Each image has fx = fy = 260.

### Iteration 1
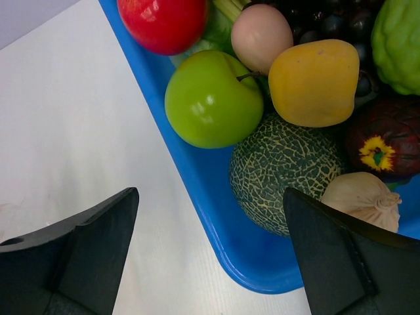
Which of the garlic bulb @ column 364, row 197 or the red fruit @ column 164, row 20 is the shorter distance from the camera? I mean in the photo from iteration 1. The garlic bulb.

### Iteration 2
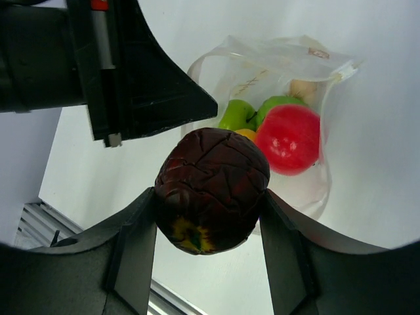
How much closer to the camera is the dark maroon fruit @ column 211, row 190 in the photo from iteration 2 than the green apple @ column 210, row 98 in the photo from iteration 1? 7.0 cm.
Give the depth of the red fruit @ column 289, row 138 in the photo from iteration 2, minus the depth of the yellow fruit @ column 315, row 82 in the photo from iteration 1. 10.7 cm.
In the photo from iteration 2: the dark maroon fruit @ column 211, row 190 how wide 5.4 cm.
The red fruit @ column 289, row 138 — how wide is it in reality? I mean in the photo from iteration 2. 6.9 cm.
